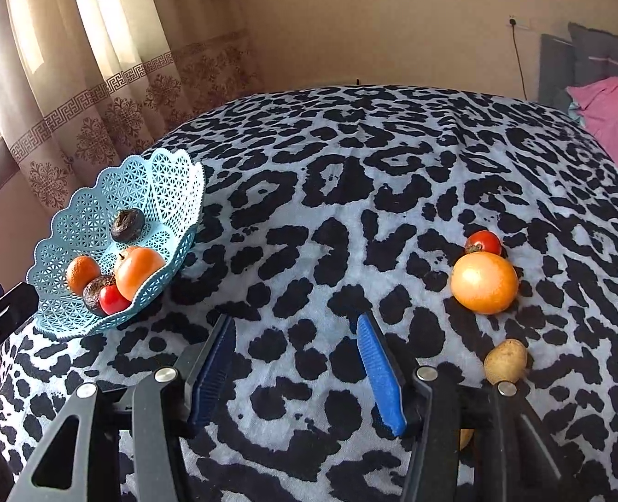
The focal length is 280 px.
measured depth of the small red tomato located at (483,242): 165 mm
sensor-to-large orange fruit located at (484,283) distance: 138 mm
pixel (482,325) depth (from camera): 149 mm
depth to pixel (324,416): 135 mm
how much farther pixel (174,37) is than the pale yellowish fruit located at (505,361): 663 mm
